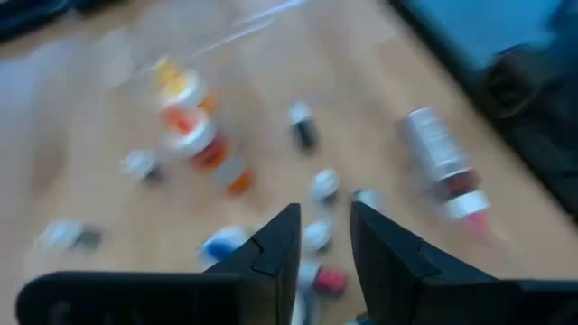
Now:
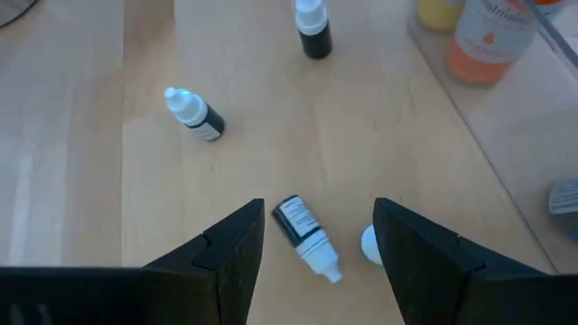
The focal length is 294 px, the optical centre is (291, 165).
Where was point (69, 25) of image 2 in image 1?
out of view
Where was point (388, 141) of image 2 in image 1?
[196, 235]
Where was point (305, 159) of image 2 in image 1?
[148, 255]
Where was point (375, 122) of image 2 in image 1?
[189, 224]
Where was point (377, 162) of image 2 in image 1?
[190, 250]
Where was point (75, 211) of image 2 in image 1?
out of view
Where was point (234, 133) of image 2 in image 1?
[104, 243]
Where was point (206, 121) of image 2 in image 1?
[78, 242]
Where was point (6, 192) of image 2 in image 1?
out of view
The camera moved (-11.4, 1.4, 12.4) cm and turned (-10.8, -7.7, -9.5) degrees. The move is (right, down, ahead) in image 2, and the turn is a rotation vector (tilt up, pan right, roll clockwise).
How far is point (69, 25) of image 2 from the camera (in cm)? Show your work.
In image 1: out of view, so can't triangulate
Depth by eye ≈ 27.3 cm
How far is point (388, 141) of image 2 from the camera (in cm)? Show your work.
In image 1: (196, 235)
Lens distortion: small
Without the rotation = (196, 235) rotated by (10.8, 7.7, 9.5) degrees = (234, 165)
Parallax in x = 234 − 388 = -154 px
Pixels from centre = 234 − 291 = -57 px
Depth = (focal length × move right − pixels from centre × move ahead) / parallax = (294 × (-11.4) − (-57) × 12.4) / (-154) = (-3351.6 − (-706.8)) / (-154) = -2644.8 / (-154) = 17.2 cm
